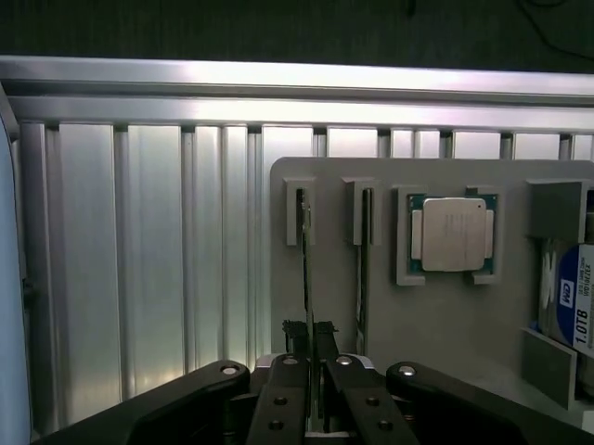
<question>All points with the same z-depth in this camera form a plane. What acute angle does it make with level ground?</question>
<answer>5 deg</answer>
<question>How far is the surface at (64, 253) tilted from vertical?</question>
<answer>90 deg</answer>
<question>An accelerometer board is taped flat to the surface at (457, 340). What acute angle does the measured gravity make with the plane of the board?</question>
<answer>89 deg</answer>
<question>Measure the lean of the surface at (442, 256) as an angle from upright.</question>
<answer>89 deg</answer>
